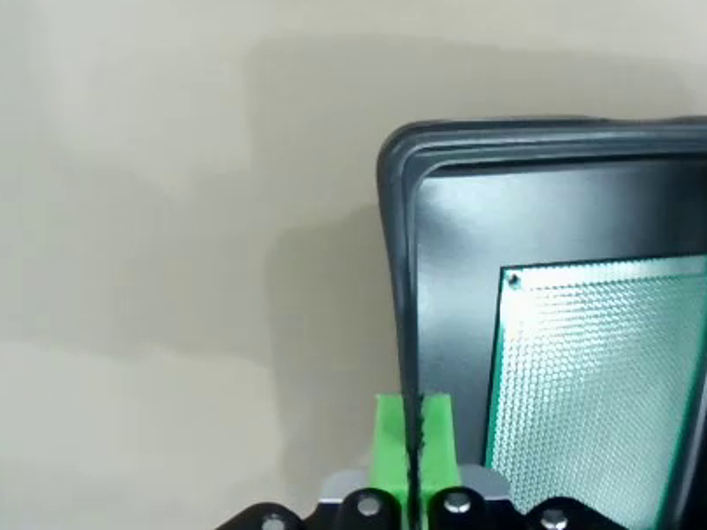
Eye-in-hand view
Q1. Pixel (27, 153) — depth?
A1. Pixel (27, 153) sits about 159 millimeters away.

Q2. How far is pixel (51, 2) from where the picture was taken?
A2. About 147 millimeters.

Q3. Could you estimate how far pixel (351, 286) is from the camera?
A3. It's 177 millimeters away.

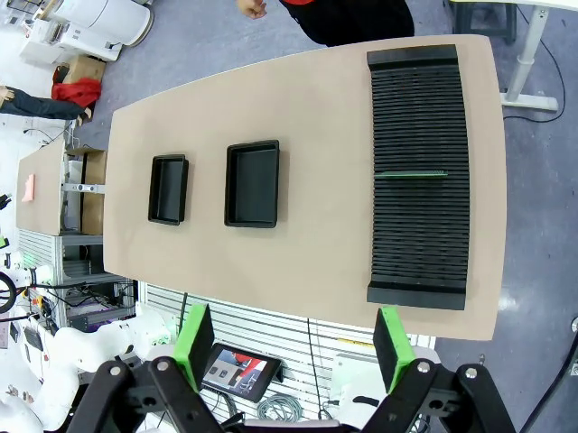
Q4. Pixel (76, 83) — depth?
A4. Pixel (76, 83) sits about 2412 millimeters away.

Q5. How far is pixel (100, 234) from where the picture was taken?
A5. About 1920 millimeters.

Q6. Could you estimate how far pixel (484, 29) is from the camera?
A6. It's 1152 millimeters away.

